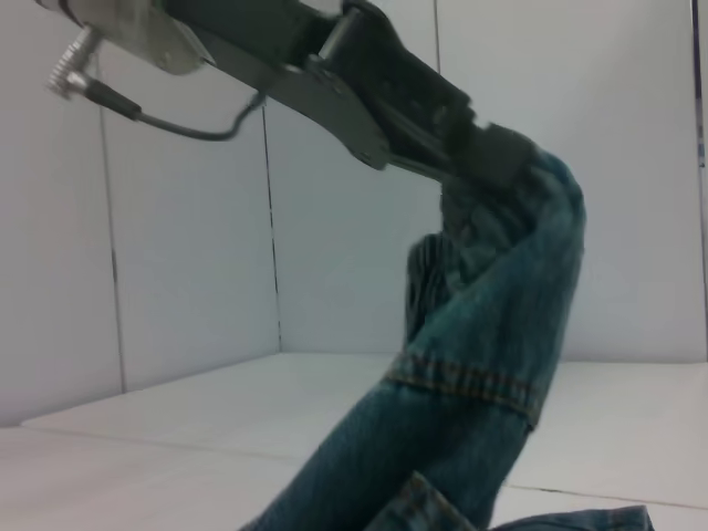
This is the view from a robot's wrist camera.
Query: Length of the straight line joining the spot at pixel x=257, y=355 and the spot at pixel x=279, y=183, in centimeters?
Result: 35.6 centimeters
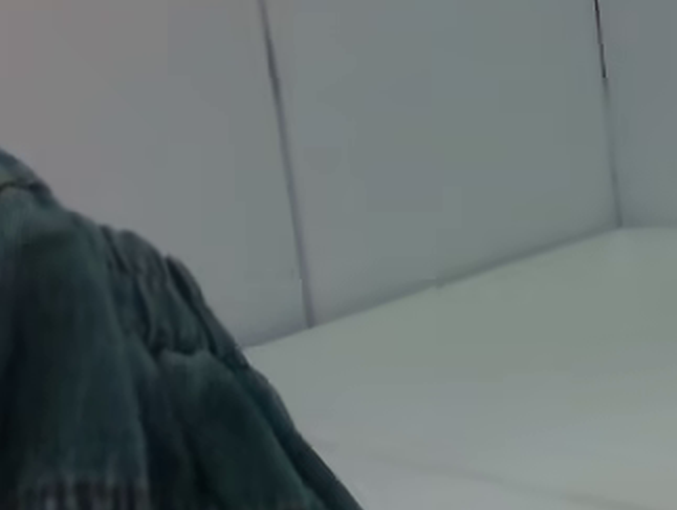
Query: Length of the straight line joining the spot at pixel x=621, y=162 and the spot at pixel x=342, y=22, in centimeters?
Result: 35.7 centimeters
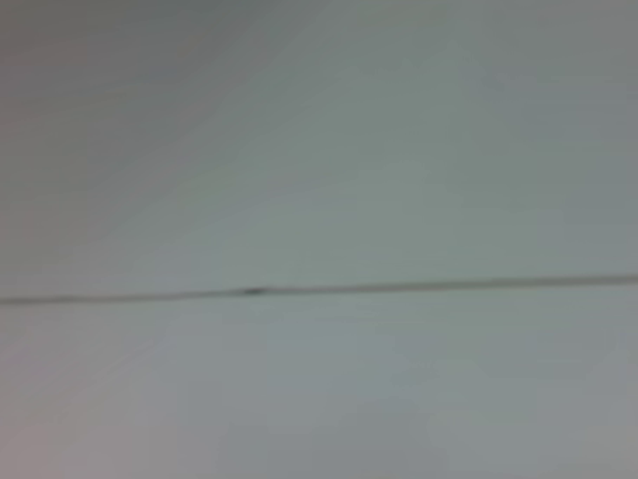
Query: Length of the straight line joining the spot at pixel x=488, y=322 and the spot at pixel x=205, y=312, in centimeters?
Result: 13.8 centimeters
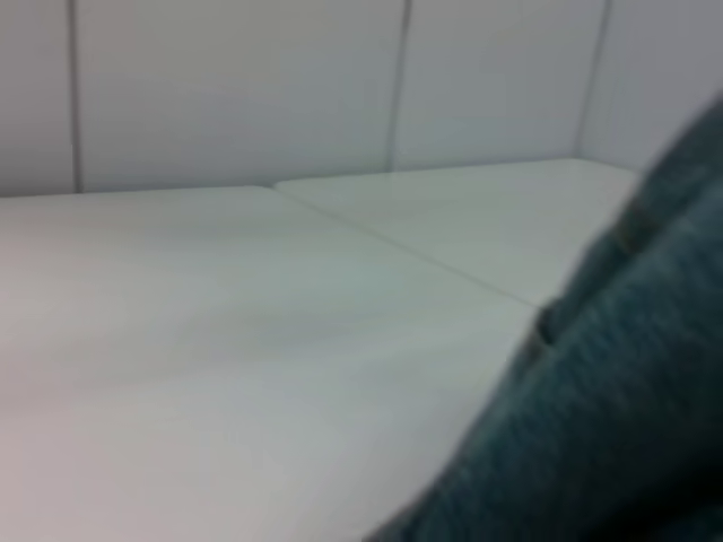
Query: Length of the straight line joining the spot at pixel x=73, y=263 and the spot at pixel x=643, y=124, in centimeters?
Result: 85.5 centimeters
